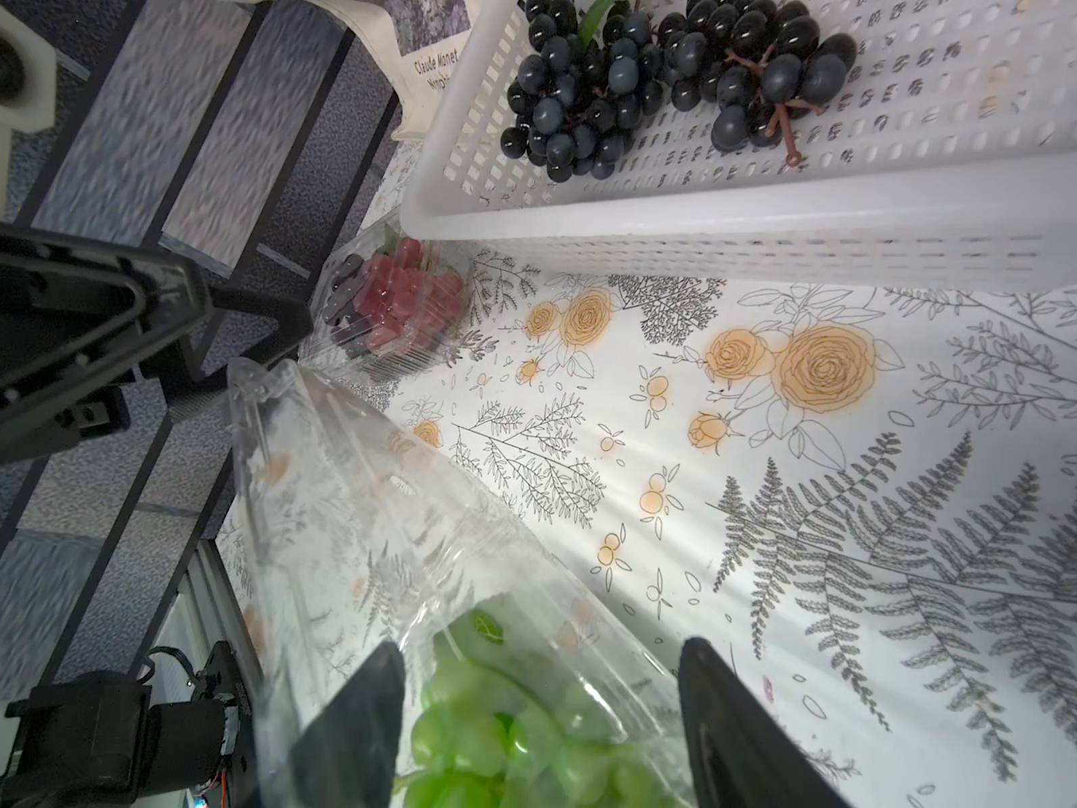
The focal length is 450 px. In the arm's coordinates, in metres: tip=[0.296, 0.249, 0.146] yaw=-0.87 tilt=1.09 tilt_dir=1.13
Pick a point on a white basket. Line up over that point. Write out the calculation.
White basket: at (1024, 88)
Going straight down, the gripper lands at: (737, 662)
Error right in the image ≈ 0.154 m
Error up in the image ≈ 0.198 m
Image right, in the arm's axes = (cos(yaw), sin(yaw)) = (cos(-0.87), sin(-0.87)) = (0.645, -0.764)
Image up, in the arm's axes = (-sin(yaw), cos(yaw)) = (0.764, 0.645)
Move = error right * image right + error up * image up = 0.154 * (0.645, -0.764) + 0.198 * (0.764, 0.645) = (0.251, 0.010) m
Goal = tip + move = (0.296, 0.249) + (0.251, 0.010) = (0.547, 0.259) m
Length of the move = sqrt(0.251^2 + 0.010^2) = 0.251 m
Already lined up (within 0.02 m)? 0.251 >= 0.02, so no
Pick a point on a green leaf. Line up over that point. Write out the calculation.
Green leaf: at (589, 29)
Going straight down, the gripper lands at: (737, 662)
Error right in the image ≈ -0.006 m
Error up in the image ≈ 0.333 m
Image right, in the arm's axes = (cos(yaw), sin(yaw)) = (cos(-0.87), sin(-0.87)) = (0.645, -0.764)
Image up, in the arm's axes = (-sin(yaw), cos(yaw)) = (0.764, 0.645)
Move = error right * image right + error up * image up = -0.006 * (0.645, -0.764) + 0.333 * (0.764, 0.645) = (0.251, 0.219) m
Goal = tip + move = (0.296, 0.249) + (0.251, 0.219) = (0.547, 0.468) m
Length of the move = sqrt(0.251^2 + 0.219^2) = 0.333 m
Already lined up (within 0.02 m)? 0.333 >= 0.02, so no
